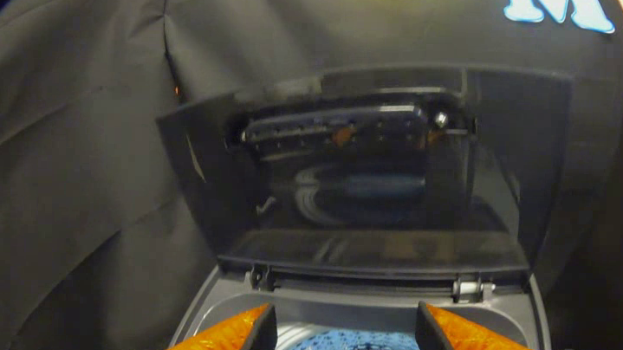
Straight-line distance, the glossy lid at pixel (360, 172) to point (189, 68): 63.1 cm.
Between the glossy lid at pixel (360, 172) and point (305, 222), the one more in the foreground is the glossy lid at pixel (360, 172).
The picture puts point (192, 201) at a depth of 29.5 cm.
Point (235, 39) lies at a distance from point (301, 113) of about 57.8 cm.
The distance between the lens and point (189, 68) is 63.4 cm.
